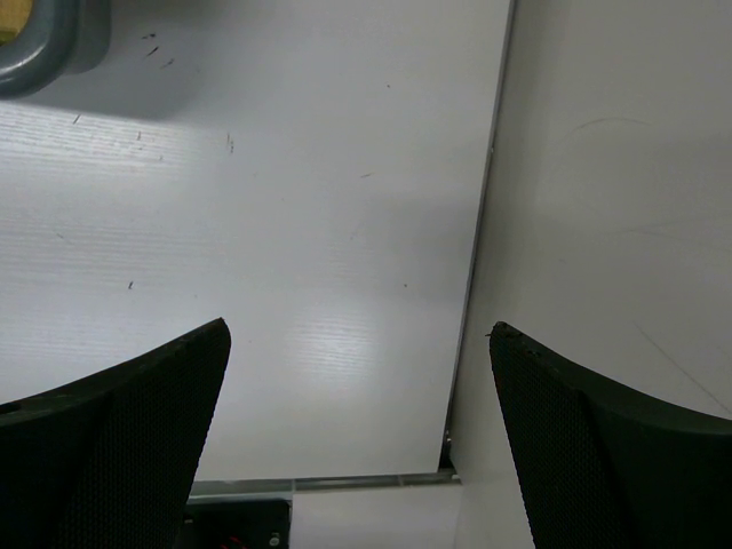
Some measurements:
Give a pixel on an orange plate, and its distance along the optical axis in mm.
I can't answer that: there isn't an orange plate in the photo.
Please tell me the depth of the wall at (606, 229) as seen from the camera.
294 millimeters
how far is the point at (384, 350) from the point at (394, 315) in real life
39 millimeters
